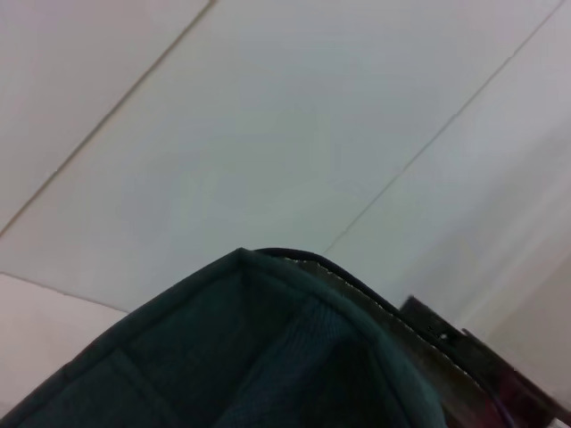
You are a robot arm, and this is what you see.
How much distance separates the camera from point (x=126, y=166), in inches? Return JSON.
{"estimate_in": 17}
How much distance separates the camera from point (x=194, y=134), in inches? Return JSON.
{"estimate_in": 17}
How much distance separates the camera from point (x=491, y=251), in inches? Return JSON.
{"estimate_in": 43}
